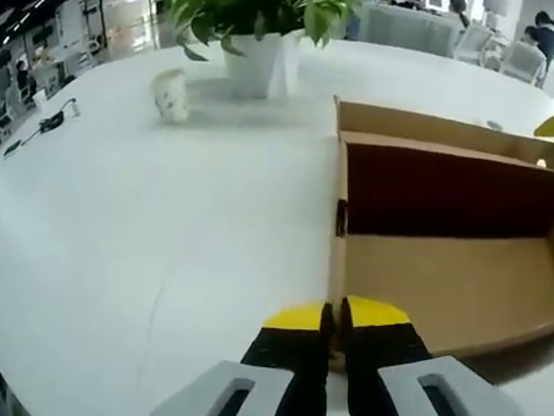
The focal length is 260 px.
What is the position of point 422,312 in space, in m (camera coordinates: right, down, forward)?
(0.112, 0.088, 0.172)

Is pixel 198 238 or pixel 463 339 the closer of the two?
pixel 463 339

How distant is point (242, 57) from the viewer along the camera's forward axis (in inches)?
15.38

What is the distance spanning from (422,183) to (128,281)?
11.55 inches

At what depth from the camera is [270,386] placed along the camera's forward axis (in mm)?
58

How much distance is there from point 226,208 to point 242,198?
0.02m

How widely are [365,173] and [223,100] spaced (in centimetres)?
36.1

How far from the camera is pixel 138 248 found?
0.25m

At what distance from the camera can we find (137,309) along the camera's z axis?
0.20 meters

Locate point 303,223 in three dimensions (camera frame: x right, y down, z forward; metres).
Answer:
(0.026, 0.016, 0.255)

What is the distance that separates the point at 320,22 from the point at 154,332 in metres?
0.40

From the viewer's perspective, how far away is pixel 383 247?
22.1cm

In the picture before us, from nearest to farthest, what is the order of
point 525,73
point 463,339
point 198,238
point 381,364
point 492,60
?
point 381,364
point 463,339
point 198,238
point 525,73
point 492,60

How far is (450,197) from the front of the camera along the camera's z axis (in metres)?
0.20

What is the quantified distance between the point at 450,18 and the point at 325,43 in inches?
103.09

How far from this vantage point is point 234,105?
1.443ft

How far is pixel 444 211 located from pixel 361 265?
0.10 m

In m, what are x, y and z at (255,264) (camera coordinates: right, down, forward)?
(-0.020, 0.050, 0.230)

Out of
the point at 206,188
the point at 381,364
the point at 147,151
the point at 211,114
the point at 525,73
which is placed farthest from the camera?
the point at 525,73

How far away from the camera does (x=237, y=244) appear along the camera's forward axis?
0.24 metres

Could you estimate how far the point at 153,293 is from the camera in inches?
8.47

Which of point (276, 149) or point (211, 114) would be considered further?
point (211, 114)

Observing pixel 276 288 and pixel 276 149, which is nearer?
pixel 276 288
